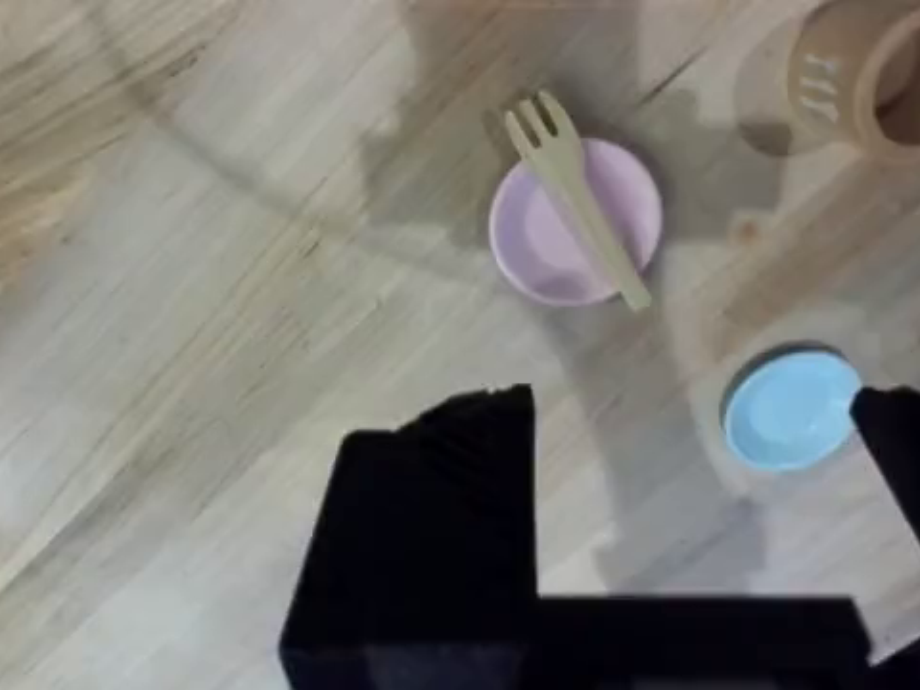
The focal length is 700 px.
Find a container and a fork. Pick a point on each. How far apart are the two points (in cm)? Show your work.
Container: pixel (897, 79), depth ~ 29.7 cm
Fork: pixel (579, 198), depth ~ 30.7 cm
Difference in the image plane ~ 14.3 cm
Depth difference = 30.7 - 29.7 = 1.0 cm
Total distance = sqrt(difference in the image plane**2 + depth difference**2) = sqrt(14.3**2 + 1.0**2) = 14.3 cm
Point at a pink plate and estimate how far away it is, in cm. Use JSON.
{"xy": [539, 238], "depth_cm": 32.6}
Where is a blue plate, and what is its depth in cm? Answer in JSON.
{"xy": [790, 411], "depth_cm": 39.4}
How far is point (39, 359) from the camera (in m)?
0.329
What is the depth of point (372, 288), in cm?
33.2
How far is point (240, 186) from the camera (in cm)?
30.1
